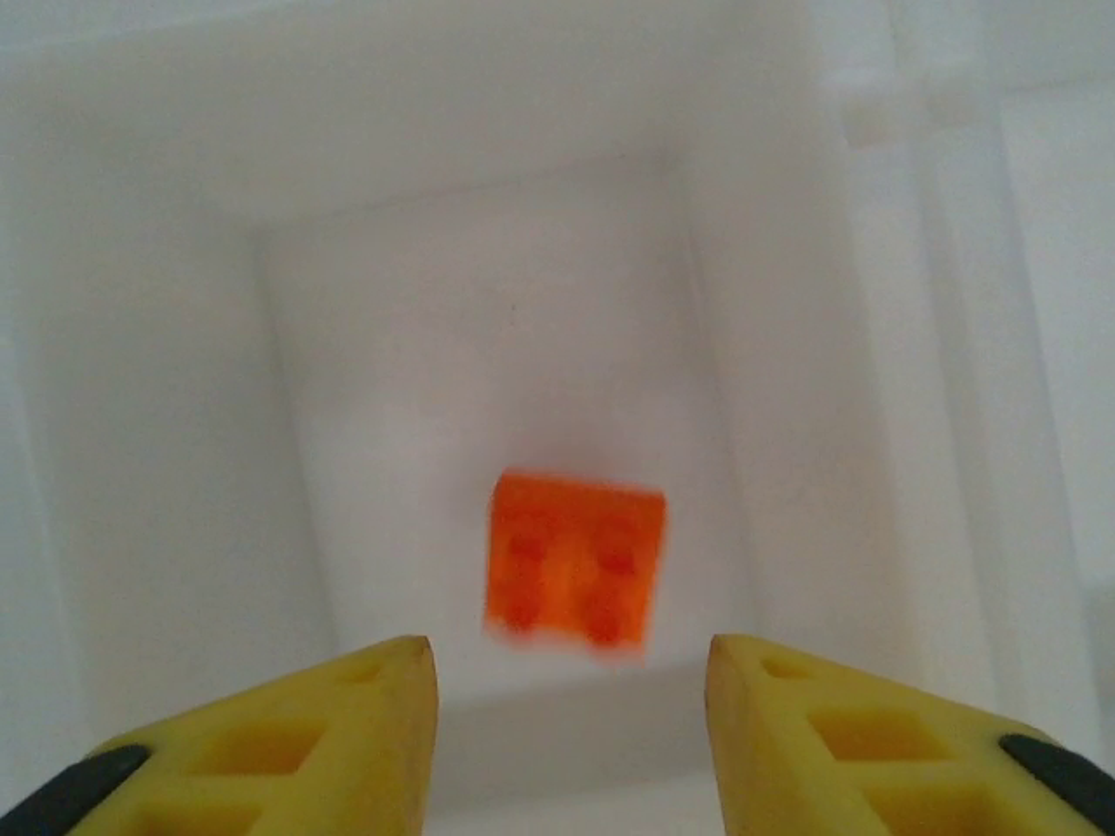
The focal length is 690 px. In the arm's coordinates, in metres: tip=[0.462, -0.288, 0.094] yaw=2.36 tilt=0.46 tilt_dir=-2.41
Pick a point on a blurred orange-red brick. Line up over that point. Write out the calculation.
Blurred orange-red brick: pixel (574, 558)
Where the gripper would land: (564, 609)
Offset right in the image: about 0.001 m
Offset up in the image: about 0.010 m
Image right, in the arm's axes = (cos(yaw), sin(yaw)) = (cos(2.36), sin(2.36)) = (-0.710, 0.704)
Image up, in the arm's axes = (-sin(yaw), cos(yaw)) = (-0.704, -0.710)
Move = offset right * image right + offset up * image up = 0.001 * (-0.710, 0.704) + 0.010 * (-0.704, -0.710) = (-0.008, -0.006) m
New position = tip + move = (0.462, -0.288) + (-0.008, -0.006) = (0.454, -0.294) m
Length of the move = sqrt((-0.008)^2 + (-0.006)^2) = 0.010 m
Already lined up (within 0.02 m)? 0.010 < 0.02, so yes
